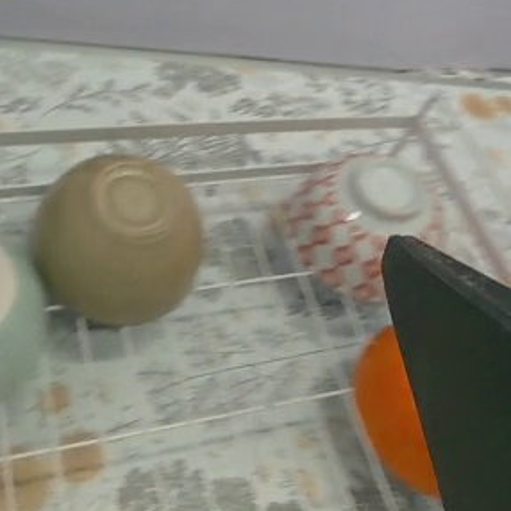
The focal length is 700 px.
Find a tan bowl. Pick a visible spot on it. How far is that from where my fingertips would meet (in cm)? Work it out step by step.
Where the fingertips would meet: at (177, 252), depth ~ 14.9 cm
Tan bowl: at (117, 236), depth ~ 39.9 cm
Ahead = object depth - fingertip depth = 39.9 - 14.9 = 25.0 cm
Right of the fingertips ~ -3.7 cm
Down from the fingertips ~ 2.2 cm
Straight-line distance = sqrt(ahead**2 + right**2 + down**2) = sqrt(25.0**2 + (-3.7)**2 + 2.2**2) = 25.4 cm
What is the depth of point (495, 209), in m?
0.639
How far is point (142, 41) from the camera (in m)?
0.684
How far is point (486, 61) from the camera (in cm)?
78.2
